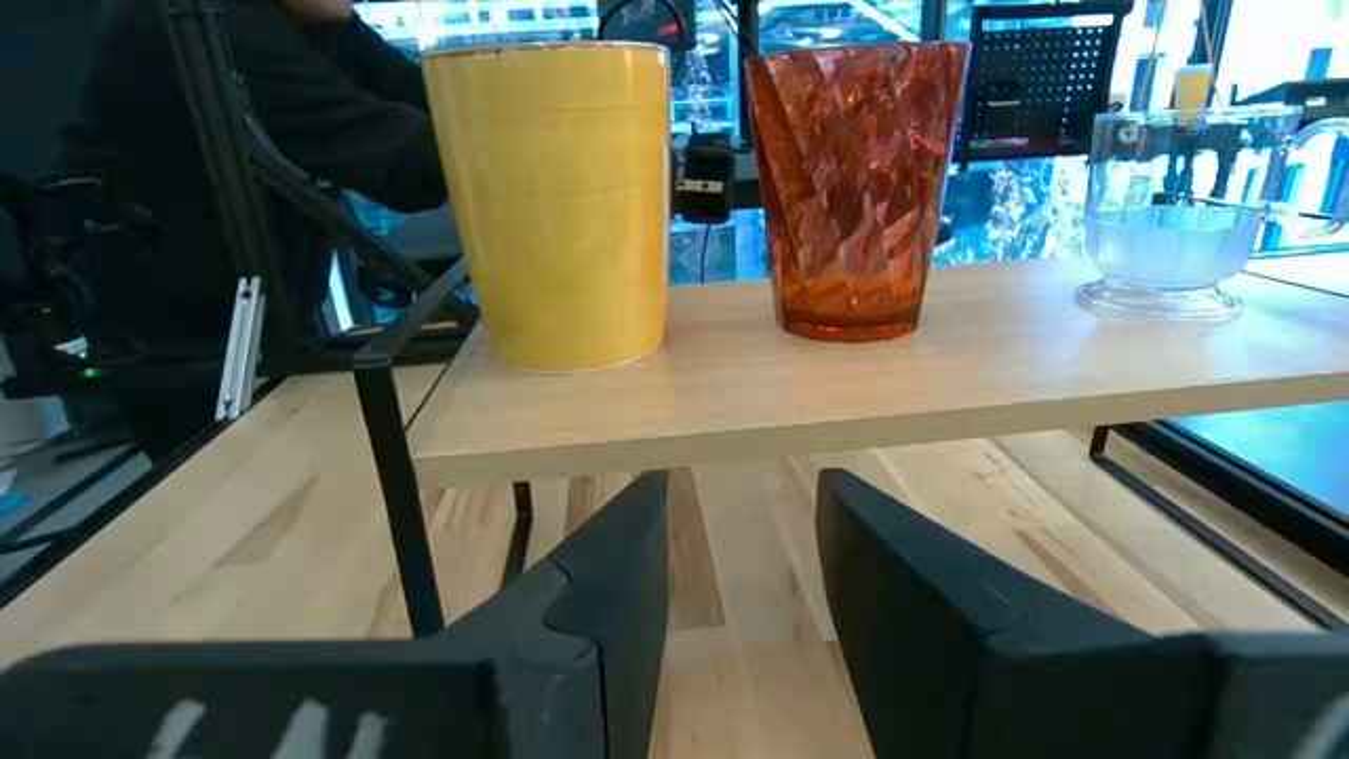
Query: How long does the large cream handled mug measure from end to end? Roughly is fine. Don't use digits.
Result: Twelve centimetres
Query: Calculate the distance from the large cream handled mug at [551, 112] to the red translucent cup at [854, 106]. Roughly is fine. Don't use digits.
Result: Eleven centimetres
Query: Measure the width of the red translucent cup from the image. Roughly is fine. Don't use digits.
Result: Seven centimetres
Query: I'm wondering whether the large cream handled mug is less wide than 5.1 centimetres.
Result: Nope
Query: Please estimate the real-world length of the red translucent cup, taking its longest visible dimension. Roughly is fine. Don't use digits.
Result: Eleven centimetres
